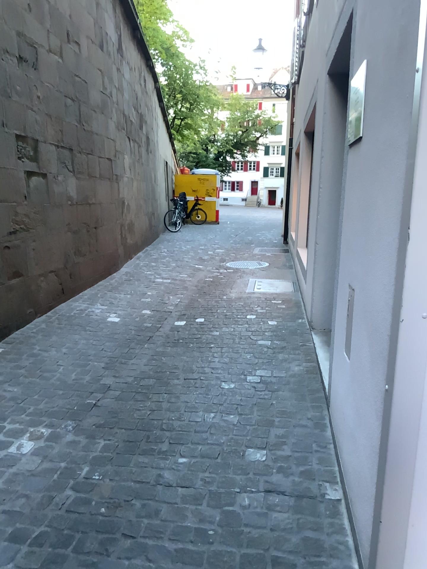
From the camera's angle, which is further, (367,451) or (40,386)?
(40,386)

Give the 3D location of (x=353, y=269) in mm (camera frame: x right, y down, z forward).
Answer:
(618, -41, 2078)

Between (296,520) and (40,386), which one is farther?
(40,386)

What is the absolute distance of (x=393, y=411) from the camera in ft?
4.16

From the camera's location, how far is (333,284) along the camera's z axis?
128 inches

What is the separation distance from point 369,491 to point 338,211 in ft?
7.24

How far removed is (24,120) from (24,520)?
3456 mm

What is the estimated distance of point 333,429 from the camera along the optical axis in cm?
235

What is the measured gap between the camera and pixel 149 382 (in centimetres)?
310

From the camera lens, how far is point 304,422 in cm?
254

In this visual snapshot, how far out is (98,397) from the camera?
9.45ft

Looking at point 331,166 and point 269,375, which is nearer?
point 269,375

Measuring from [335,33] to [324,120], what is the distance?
0.77 metres

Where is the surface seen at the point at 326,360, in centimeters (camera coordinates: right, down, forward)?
(75, 54, 312)

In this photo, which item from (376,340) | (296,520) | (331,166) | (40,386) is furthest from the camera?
(331,166)

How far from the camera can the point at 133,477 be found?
2100 millimetres

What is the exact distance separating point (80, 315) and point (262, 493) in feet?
9.75

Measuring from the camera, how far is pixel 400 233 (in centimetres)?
126

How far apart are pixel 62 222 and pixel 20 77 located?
1429 millimetres

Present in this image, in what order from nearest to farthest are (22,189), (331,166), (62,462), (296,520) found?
1. (296,520)
2. (62,462)
3. (331,166)
4. (22,189)

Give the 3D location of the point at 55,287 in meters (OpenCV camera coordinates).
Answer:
(-1.58, 0.09, 4.77)

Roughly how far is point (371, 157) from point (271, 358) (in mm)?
2063

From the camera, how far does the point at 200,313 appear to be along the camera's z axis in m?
4.64
